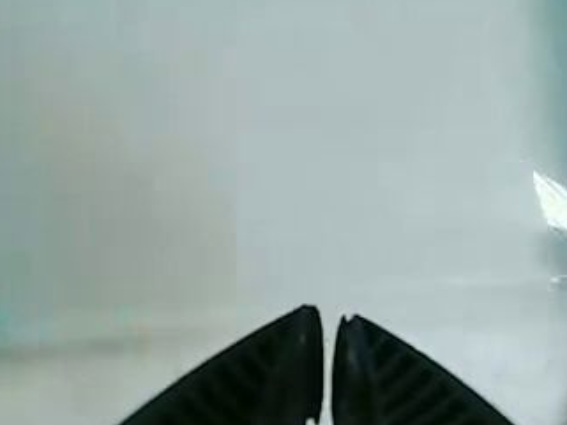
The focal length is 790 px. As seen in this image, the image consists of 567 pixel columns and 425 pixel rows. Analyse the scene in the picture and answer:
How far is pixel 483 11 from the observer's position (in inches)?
9.48

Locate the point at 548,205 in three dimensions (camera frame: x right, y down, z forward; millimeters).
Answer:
(78, -2, 229)

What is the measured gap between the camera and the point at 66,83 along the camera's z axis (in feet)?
0.77

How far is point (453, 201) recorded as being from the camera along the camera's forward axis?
230mm

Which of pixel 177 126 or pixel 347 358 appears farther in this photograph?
pixel 177 126

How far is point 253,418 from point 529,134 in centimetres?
15.3

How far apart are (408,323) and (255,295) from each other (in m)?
0.04

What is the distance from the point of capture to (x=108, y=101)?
0.23 metres

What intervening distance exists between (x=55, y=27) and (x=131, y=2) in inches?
0.88

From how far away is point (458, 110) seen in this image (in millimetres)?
235

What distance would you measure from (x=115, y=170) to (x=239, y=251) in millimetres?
41

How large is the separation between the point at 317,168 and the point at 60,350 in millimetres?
86

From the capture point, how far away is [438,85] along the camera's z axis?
0.775 ft

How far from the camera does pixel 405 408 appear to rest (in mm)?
113

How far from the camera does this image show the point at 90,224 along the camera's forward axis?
0.23 metres

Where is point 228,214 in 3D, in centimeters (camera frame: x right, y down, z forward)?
(-1.5, 0.1, 22.7)

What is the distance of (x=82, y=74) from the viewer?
0.23 metres

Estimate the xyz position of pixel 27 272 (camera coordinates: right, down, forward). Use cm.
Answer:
(-6.9, 1.6, 22.4)

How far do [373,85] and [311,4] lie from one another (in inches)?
1.20

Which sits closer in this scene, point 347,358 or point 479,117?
point 347,358
